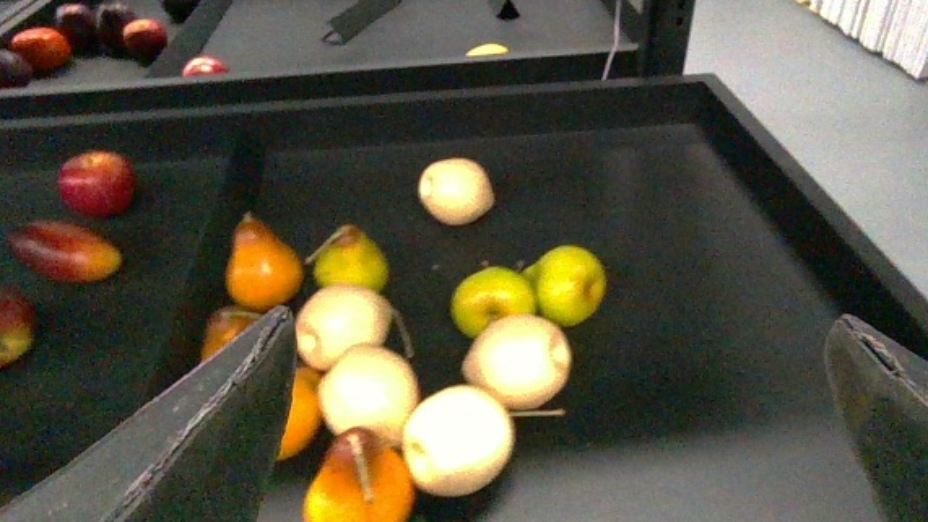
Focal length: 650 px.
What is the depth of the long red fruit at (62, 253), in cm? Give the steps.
Actual size: about 6.1 cm
Endpoints: (56, 278), (71, 225)
Apparent size = sqrt((71 - 56)^2 + (278 - 225)^2) = 55 px
Depth = focal length * actual size / apparent size = 650 * 6.1 / 55 = 72.1 cm
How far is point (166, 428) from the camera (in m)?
0.071
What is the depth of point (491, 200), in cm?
79.4
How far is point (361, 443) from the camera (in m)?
0.467
